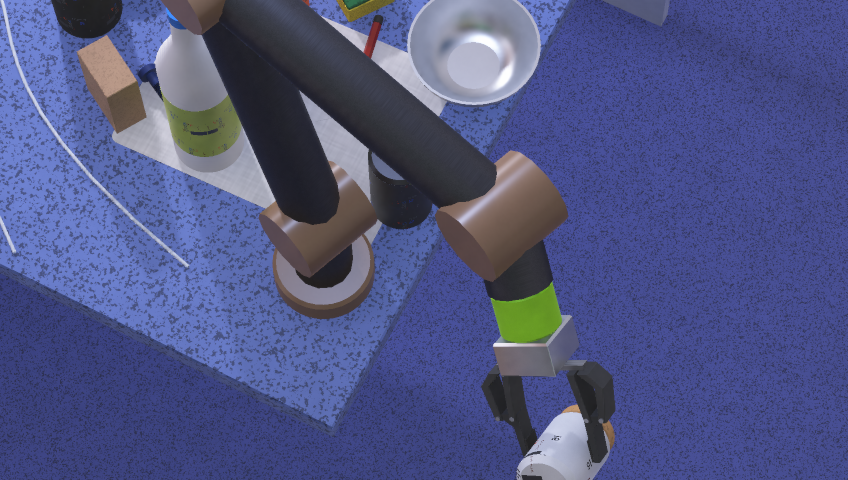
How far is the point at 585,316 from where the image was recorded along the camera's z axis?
10.485 feet

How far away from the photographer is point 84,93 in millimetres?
2650

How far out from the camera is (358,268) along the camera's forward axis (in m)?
2.529

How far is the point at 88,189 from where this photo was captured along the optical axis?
8.548 ft

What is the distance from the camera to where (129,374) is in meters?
3.169

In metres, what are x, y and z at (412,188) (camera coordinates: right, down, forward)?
(-0.012, -0.053, 2.488)

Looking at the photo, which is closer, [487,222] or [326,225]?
[487,222]

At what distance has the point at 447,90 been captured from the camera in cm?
263.6

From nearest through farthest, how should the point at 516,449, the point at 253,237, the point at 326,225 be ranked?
the point at 326,225 → the point at 253,237 → the point at 516,449

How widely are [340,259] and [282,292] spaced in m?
0.093

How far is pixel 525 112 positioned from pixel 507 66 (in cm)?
66.2

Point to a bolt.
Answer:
(150, 77)

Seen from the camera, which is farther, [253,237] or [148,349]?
[148,349]

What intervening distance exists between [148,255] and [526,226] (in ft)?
1.902

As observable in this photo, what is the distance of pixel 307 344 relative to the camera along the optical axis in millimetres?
2534

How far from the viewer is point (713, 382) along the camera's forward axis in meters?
3.159

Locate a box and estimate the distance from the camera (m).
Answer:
[112,84], 2.554 m

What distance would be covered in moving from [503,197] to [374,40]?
571 mm

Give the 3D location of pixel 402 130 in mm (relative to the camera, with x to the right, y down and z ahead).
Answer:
(-19, -96, 2132)
